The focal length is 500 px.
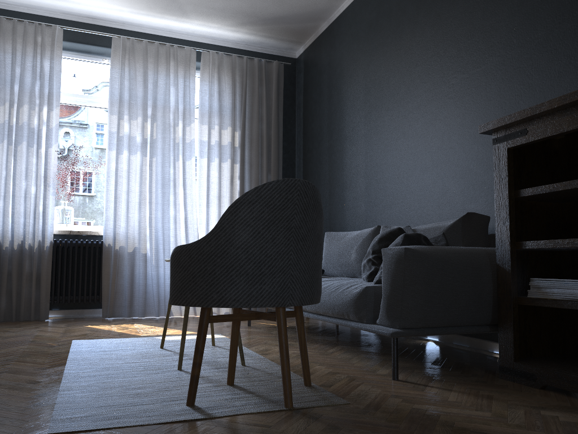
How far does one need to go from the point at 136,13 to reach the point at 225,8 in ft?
2.97

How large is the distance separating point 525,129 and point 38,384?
2.34 m

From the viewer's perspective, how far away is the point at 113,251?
4.78 m

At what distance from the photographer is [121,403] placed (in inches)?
71.2

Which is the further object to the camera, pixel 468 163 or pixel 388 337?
pixel 388 337

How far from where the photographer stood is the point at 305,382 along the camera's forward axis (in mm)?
2086

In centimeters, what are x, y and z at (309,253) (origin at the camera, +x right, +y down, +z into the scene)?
(8, 11, 187)

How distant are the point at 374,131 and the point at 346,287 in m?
1.90

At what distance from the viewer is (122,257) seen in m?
4.86

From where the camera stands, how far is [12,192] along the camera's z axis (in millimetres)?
4515

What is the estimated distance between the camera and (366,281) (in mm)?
2719

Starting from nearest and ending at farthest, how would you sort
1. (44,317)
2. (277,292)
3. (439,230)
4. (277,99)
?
(277,292), (439,230), (44,317), (277,99)

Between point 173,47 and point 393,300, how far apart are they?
13.2 feet

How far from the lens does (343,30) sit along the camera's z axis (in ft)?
15.7

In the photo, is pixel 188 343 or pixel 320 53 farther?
pixel 320 53

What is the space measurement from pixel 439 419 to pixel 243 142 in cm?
412

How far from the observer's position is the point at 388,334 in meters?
2.19

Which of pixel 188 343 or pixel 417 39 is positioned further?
pixel 417 39

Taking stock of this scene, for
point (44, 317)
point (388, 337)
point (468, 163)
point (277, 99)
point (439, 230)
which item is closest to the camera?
point (439, 230)

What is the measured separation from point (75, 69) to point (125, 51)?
64 cm

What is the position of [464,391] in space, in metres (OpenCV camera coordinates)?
(0.71, 0.67, 2.02)

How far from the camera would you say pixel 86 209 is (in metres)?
5.13

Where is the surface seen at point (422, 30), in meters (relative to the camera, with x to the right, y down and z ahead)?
(0.96, -1.40, 3.61)
